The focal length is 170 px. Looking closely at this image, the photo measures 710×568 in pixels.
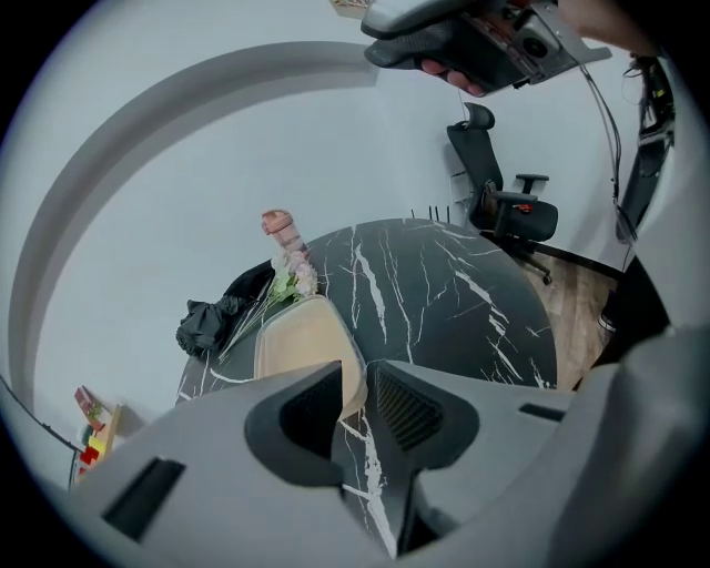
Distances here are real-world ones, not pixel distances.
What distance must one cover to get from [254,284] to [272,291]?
15.0 cm

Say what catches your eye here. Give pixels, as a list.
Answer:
- office chair (499, 188)
- tray (298, 344)

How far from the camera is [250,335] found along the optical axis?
0.310m

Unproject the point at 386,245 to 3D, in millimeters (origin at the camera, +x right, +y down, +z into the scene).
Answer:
(73, -87, 397)

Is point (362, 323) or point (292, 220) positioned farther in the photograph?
point (292, 220)

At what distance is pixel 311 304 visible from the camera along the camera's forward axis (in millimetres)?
243

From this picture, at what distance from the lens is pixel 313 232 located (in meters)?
0.682

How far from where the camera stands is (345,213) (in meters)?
0.733

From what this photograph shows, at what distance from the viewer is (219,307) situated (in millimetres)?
368

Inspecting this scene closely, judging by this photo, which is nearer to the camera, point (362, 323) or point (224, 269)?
point (362, 323)

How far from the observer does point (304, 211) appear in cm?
63.2

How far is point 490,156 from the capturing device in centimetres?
75.6

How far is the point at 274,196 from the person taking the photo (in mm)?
550

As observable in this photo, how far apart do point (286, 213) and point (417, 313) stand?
18.10 inches

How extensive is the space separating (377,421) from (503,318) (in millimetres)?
178

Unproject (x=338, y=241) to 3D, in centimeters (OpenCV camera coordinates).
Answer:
(-5.7, -13.2, 53.7)

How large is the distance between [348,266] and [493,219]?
98.3cm
